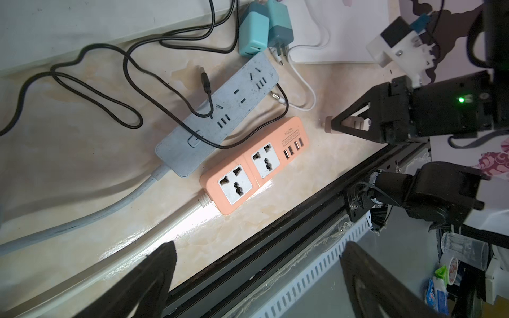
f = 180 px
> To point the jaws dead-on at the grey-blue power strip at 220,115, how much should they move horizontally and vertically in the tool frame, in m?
Left 0.041 m; up 0.032 m
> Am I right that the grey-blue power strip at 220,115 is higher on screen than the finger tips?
Yes
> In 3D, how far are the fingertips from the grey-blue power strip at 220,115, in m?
Approx. 0.147 m
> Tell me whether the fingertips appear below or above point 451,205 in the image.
Below
